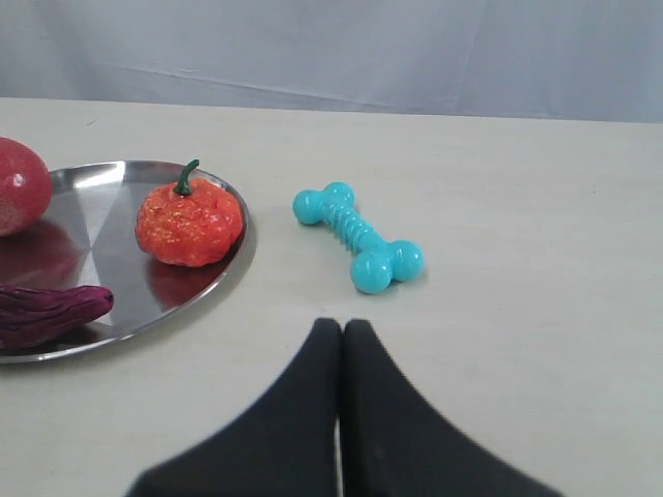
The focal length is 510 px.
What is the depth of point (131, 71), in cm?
108.2
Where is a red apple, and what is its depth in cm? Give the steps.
Location: (26, 185)
Edges: (26, 147), (26, 227)
Apparent size = 227 - 147 = 80 px
Real size: about 6.7 cm
Depth = focal length * real size / apparent size = 510 * 6.7 / 80 = 42.7 cm
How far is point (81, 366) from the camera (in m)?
0.332
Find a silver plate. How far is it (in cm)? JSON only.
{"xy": [81, 243], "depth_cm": 43.4}
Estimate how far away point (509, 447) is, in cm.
28.5
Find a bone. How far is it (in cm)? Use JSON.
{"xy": [380, 263], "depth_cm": 37.6}
